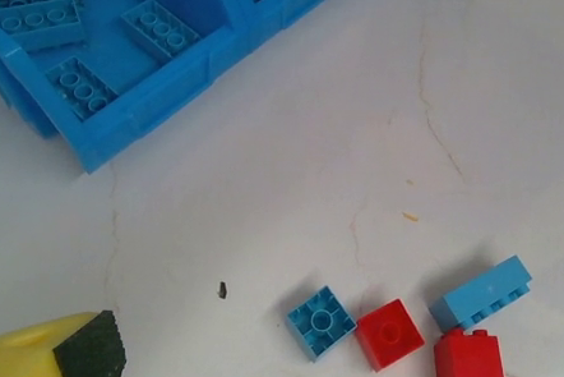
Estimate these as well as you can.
**Question:** Should a gripper that must stay clear of the small blue brick seen at (320, 322) avoid moving left from the long blue brick seen at (481, 292), as seen by the camera?
**Answer:** Yes

**Question:** If the small blue brick seen at (320, 322) should be pushed away from the long blue brick seen at (481, 292), do the fingers go on its right or left side in the camera image?
**Answer:** Right

